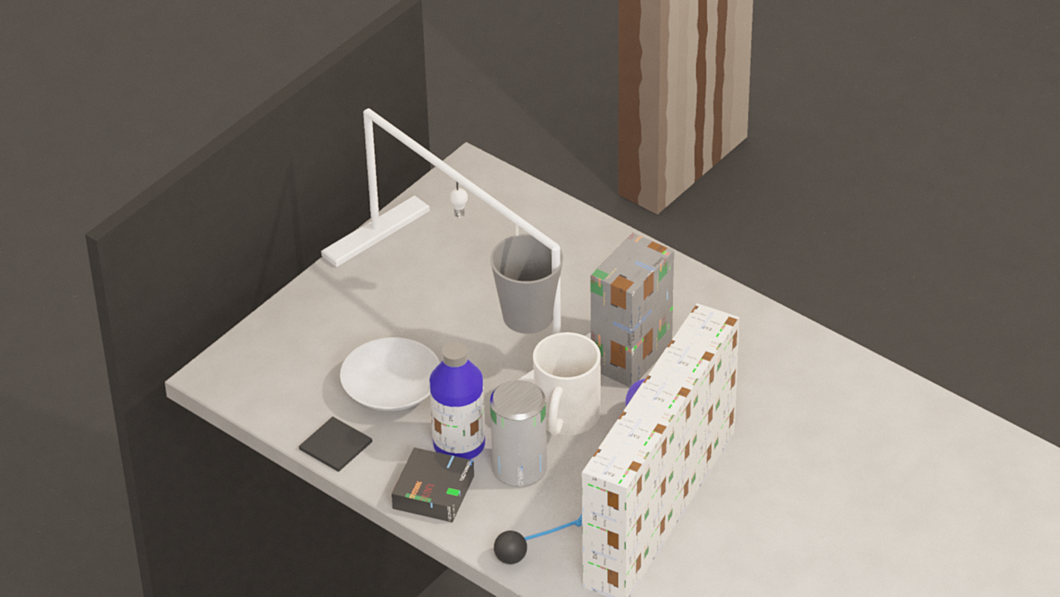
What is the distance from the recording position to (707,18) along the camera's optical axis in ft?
16.799

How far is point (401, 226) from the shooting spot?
3888mm

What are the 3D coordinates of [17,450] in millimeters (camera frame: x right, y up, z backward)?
(-849, -252, -4894)

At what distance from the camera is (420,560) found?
4601mm

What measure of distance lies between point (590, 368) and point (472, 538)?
277mm

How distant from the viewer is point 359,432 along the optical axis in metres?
3.609

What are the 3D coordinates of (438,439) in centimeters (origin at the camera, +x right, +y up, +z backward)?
(-11.1, -17.0, -356.8)

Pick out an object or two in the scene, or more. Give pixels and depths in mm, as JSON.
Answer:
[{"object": "bulb", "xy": [459, 201], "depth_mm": 3659}, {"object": "tile", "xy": [335, 444], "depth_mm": 3595}]

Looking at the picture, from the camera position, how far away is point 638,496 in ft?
10.913

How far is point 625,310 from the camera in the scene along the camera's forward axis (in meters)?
3.581

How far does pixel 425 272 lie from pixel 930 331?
4.877 ft

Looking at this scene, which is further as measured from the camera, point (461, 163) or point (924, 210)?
point (924, 210)

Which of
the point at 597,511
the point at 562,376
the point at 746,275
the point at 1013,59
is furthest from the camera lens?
the point at 1013,59

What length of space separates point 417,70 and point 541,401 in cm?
68.8

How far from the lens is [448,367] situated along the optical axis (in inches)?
137.76

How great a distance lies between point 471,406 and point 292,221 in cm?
51.1

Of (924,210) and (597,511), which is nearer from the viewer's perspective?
(597,511)

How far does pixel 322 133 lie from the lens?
387.3 centimetres
